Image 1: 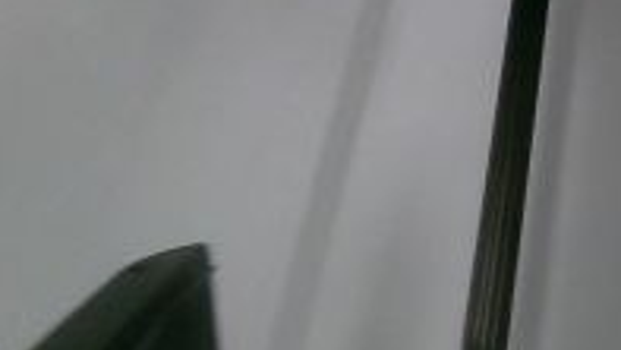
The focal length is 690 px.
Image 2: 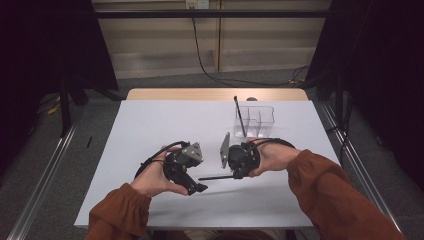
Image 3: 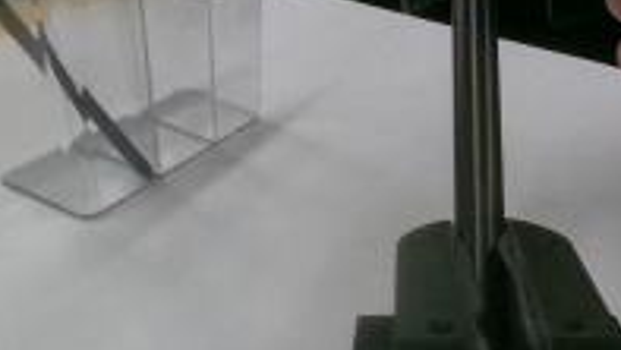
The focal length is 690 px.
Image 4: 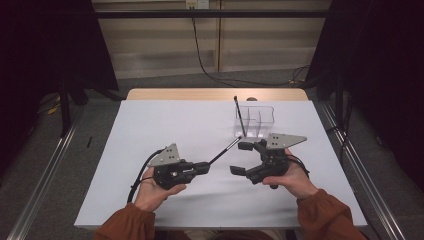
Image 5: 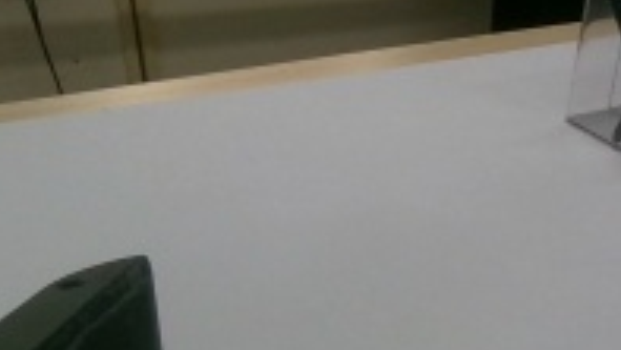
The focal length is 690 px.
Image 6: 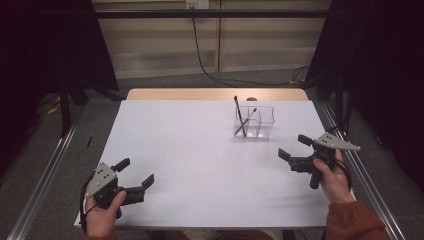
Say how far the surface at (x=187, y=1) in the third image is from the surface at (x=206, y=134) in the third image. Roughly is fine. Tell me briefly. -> 70 mm or so.
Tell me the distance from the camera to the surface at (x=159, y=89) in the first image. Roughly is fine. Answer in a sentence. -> It's 209 mm away.
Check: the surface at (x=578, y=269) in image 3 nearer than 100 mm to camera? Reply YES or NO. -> YES.
